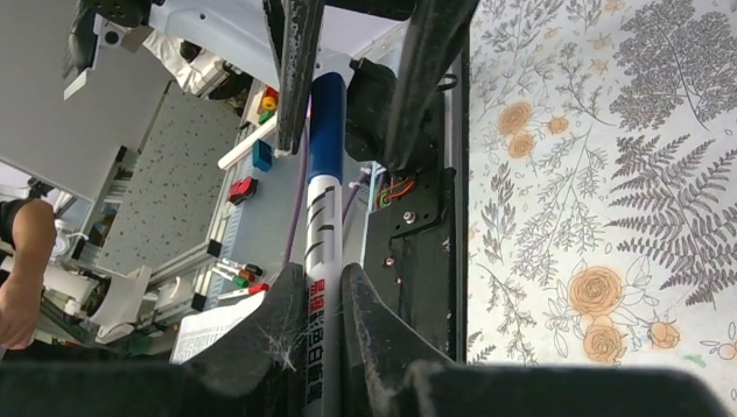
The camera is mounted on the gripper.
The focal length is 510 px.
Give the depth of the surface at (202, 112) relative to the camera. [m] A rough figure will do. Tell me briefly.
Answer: Somewhere near 2.6 metres.
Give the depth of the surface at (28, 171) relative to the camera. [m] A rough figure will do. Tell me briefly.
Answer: Somewhere near 2.0 metres.
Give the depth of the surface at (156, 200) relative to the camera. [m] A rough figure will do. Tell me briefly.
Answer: Somewhere near 2.2 metres.
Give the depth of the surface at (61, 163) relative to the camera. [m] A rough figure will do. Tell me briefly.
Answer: Somewhere near 2.1 metres.
